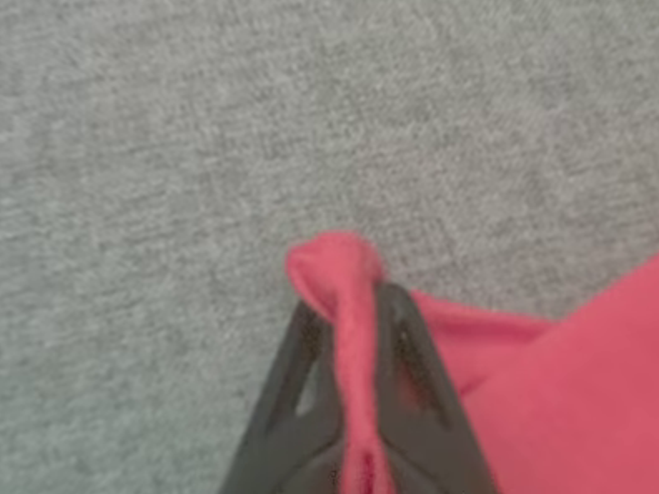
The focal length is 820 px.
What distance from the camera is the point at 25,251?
0.108 meters

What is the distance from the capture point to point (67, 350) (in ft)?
0.336

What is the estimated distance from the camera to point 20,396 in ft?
0.330

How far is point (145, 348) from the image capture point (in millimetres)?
103

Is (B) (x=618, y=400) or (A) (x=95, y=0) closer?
(B) (x=618, y=400)

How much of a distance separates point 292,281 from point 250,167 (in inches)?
0.79

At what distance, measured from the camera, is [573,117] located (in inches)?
4.51

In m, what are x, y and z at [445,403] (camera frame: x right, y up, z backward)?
(0.012, -0.016, -0.081)

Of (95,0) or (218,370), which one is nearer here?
(218,370)

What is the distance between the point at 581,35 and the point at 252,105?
0.050 m

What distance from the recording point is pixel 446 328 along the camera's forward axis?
0.101 metres

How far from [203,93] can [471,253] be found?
0.044 metres

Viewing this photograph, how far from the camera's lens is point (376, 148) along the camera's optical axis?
0.113 meters

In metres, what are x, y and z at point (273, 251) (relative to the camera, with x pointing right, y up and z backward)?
(-0.007, -0.001, -0.107)

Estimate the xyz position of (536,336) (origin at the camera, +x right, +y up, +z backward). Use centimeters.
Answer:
(2.6, -1.1, -10.1)

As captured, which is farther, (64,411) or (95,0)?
(95,0)

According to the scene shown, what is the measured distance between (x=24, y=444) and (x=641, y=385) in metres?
0.075

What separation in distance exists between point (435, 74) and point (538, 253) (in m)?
0.031

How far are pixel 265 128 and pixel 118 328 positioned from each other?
3.4 centimetres

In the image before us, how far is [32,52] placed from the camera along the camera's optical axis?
0.120 m

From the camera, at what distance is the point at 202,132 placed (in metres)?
0.114
